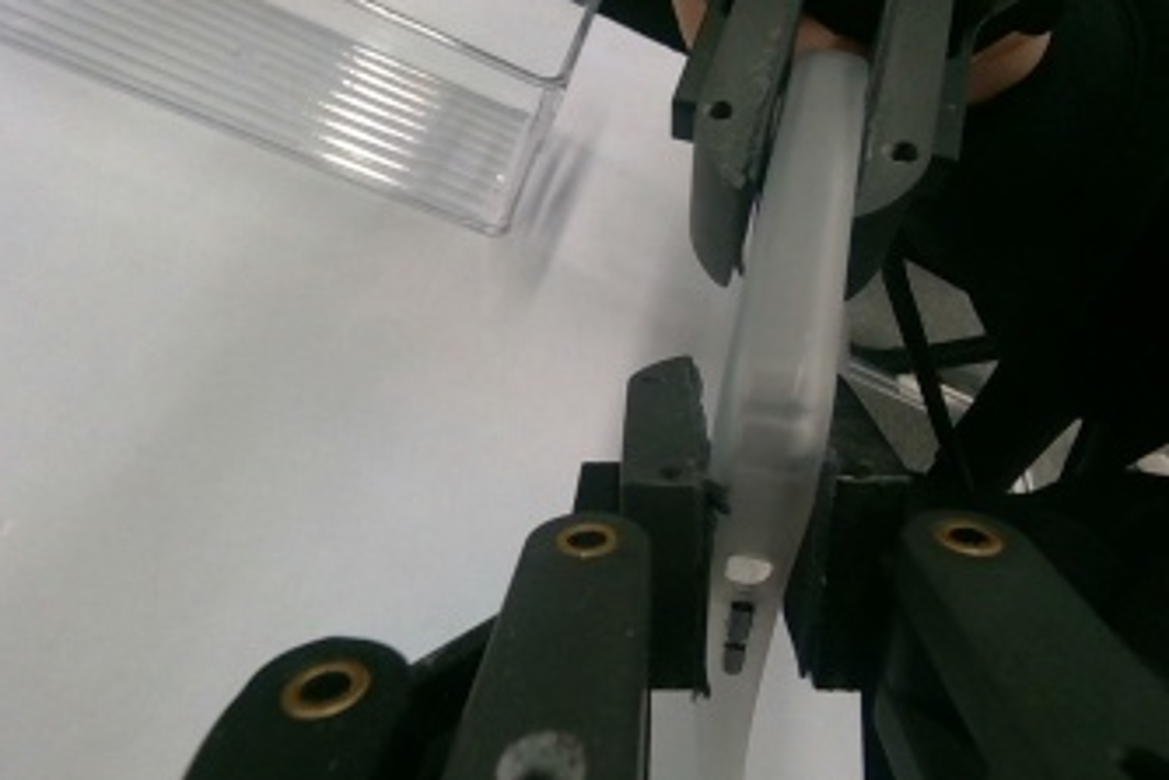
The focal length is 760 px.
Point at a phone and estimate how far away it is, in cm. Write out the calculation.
Position in the image: (768, 428)
Endpoints: (720, 405), (827, 425)
Size in the image = sqrt((827 - 720)^2 + (425 - 405)^2) = 109 px
Real size ≈ 1.1 cm
Depth = focal length * real size / size in the image = 760 * 1.1 / 109 = 7.7 cm
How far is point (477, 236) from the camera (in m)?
0.31
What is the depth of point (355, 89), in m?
0.33
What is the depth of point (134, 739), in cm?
17.0
